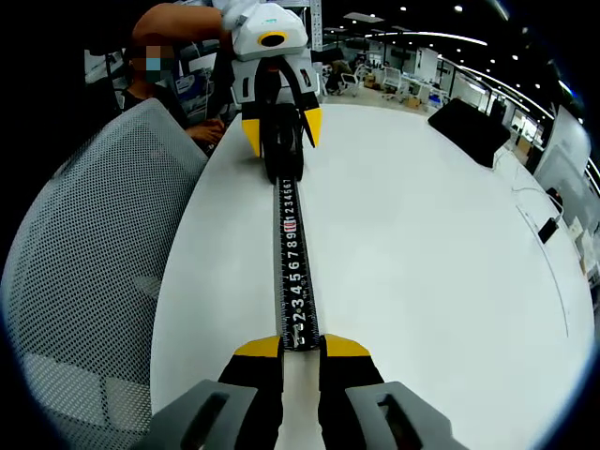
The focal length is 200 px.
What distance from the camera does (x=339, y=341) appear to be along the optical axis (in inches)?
3.58

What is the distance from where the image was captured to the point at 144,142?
0.191 m

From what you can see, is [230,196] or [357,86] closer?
[230,196]

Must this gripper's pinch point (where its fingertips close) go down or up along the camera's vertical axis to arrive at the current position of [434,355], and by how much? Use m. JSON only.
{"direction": "down", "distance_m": 0.031}

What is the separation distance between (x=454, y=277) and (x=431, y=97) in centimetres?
442.6

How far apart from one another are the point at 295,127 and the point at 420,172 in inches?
7.48

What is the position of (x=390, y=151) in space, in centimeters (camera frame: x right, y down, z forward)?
(14.5, -14.0, 28.0)

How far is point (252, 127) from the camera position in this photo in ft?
0.692

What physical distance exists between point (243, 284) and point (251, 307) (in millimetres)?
22

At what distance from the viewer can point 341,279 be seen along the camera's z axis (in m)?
0.155

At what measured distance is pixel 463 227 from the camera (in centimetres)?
18.3

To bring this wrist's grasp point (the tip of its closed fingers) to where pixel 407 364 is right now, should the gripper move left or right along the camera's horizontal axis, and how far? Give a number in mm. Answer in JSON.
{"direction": "right", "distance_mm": 74}

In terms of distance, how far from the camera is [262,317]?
138 mm

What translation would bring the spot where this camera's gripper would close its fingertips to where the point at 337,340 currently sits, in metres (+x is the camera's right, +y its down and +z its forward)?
(0.015, -0.008, -0.034)

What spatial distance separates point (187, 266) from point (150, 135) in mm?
214

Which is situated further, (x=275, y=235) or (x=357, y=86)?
(x=357, y=86)

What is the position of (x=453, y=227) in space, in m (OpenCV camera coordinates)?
(0.177, -0.012, 0.184)

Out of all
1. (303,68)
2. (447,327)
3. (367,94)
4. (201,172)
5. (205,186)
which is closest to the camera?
(447,327)

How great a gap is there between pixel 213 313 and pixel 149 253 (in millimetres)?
127

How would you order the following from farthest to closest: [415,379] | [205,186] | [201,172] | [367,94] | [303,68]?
1. [367,94]
2. [201,172]
3. [205,186]
4. [303,68]
5. [415,379]

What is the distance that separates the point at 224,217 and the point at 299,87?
17.3 centimetres

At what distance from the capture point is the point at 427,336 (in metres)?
0.120

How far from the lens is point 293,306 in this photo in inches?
5.15

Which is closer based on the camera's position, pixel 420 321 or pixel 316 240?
pixel 420 321

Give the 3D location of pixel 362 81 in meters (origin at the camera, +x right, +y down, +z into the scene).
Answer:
(1.243, -3.215, 3.011)

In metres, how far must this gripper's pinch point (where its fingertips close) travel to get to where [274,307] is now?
0.032

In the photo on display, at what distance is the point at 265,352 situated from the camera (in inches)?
3.12
